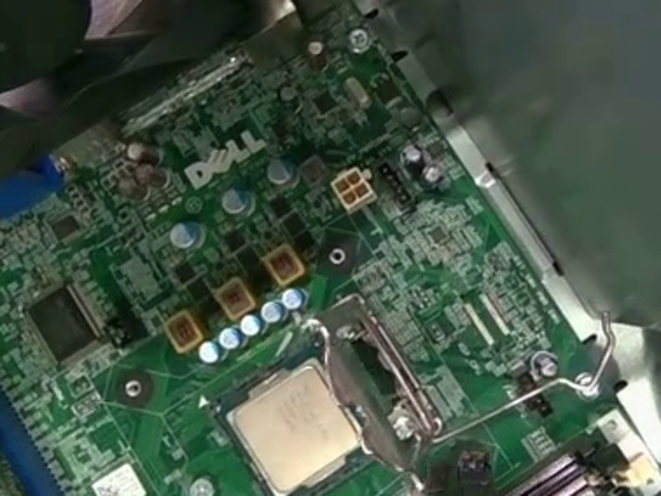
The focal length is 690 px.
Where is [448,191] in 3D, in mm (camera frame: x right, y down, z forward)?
(38, -18, 219)

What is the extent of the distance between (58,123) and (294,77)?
0.253ft

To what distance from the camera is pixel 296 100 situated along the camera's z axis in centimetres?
22.6

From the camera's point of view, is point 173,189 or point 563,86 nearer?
point 563,86

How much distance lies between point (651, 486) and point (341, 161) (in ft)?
0.44

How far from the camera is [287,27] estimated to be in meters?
0.20

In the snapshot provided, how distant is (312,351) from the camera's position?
0.22 meters

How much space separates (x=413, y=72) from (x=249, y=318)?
0.10 metres

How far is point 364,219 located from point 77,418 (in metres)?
0.11

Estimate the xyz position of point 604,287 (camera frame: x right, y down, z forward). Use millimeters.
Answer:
(75, 11, 183)

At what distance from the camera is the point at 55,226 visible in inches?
9.11

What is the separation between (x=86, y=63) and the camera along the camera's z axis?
0.17 metres

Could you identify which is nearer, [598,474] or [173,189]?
[598,474]

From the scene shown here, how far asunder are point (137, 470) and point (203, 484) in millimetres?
22

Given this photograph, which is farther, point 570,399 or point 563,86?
point 570,399

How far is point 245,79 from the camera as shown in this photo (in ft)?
0.75

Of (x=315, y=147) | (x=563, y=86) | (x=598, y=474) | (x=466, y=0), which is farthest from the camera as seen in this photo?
(x=315, y=147)

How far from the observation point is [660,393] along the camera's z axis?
21.5 cm

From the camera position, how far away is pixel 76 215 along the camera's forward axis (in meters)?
0.23

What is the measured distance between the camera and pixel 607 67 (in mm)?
105

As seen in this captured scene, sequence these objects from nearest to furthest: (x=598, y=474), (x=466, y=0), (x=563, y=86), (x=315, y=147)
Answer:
(x=563, y=86)
(x=466, y=0)
(x=598, y=474)
(x=315, y=147)

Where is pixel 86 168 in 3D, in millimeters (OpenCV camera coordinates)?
(-77, -26, 232)

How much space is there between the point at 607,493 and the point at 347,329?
9.3 cm
